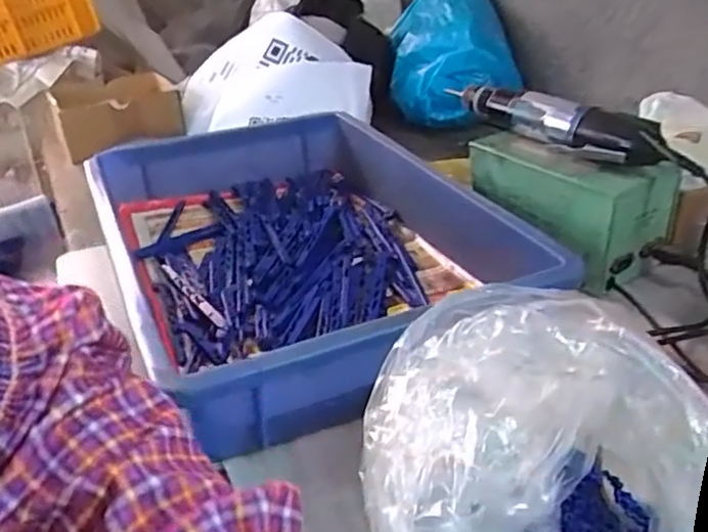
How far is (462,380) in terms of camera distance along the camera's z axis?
1.214 feet

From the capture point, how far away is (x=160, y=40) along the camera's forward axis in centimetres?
162.4

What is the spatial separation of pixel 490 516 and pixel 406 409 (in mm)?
70

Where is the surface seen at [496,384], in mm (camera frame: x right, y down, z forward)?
(76, 63, 371)

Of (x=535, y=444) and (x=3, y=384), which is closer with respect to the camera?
(x=3, y=384)

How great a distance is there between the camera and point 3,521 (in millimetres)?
254

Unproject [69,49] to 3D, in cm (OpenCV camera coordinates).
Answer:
(-53.5, -40.7, 130.3)

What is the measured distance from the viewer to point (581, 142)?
23.11 inches

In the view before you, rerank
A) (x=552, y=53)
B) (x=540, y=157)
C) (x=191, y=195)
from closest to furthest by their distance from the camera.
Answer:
(x=540, y=157) < (x=191, y=195) < (x=552, y=53)

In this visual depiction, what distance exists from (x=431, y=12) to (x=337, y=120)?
1.089 feet

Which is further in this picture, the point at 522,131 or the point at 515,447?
the point at 522,131

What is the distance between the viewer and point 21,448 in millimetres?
259

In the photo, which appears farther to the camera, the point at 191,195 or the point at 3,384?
the point at 191,195

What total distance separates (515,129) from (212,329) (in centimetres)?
33.4

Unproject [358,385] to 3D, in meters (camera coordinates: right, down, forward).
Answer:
(0.003, 0.074, 0.433)

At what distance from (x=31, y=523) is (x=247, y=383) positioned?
147 millimetres

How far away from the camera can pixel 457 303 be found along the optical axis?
0.36 m

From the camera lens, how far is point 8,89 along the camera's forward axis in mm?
1197

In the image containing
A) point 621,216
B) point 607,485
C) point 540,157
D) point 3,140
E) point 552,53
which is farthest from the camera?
point 3,140

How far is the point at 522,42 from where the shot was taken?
938 millimetres

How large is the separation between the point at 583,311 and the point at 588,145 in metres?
0.28

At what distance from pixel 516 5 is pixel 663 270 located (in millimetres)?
530

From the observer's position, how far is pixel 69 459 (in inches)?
10.49
